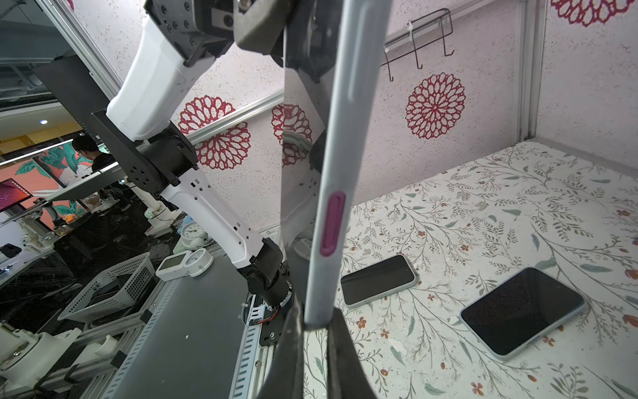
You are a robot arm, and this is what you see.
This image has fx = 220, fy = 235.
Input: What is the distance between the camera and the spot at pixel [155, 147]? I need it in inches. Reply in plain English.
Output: The depth of the spot at pixel [155, 147] is 13.7 in.
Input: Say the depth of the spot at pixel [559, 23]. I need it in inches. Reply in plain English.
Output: The distance between the lens and the spot at pixel [559, 23] is 19.8 in.
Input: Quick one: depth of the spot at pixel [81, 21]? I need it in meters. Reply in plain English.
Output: From the lens, the spot at pixel [81, 21] is about 0.533 m away.
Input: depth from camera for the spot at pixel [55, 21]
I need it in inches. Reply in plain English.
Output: The estimated depth of the spot at pixel [55, 21] from the camera is 20.1 in.
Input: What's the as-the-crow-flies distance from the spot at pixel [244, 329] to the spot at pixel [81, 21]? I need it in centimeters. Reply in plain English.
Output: As the crow flies, the spot at pixel [244, 329] to the spot at pixel [81, 21] is 78.6 cm.
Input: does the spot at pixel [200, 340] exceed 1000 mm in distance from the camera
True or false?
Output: false
